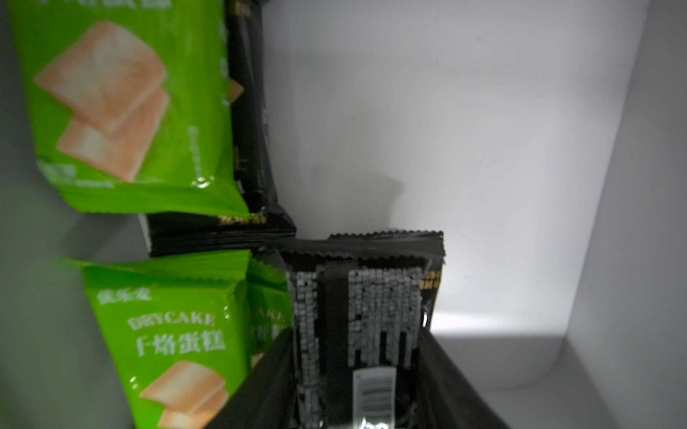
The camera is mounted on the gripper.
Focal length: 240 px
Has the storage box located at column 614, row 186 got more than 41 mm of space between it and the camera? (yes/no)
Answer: Yes.
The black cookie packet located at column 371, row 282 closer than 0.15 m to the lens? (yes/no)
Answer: Yes.
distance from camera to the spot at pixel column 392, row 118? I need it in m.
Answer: 0.084
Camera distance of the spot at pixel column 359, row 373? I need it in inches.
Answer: 2.8
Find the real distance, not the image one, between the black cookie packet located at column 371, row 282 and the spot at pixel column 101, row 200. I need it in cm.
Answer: 7.4
